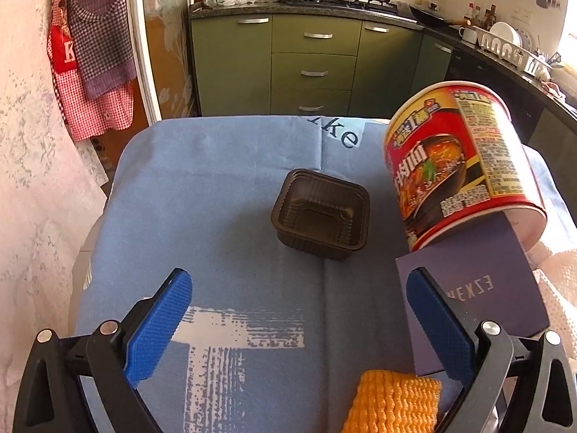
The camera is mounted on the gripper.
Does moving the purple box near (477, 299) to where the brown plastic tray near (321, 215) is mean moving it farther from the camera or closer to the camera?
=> farther
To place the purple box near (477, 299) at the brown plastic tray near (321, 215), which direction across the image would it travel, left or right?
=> left
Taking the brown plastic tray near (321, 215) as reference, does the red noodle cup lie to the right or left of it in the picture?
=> right
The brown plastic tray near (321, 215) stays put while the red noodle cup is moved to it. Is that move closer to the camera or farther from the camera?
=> farther
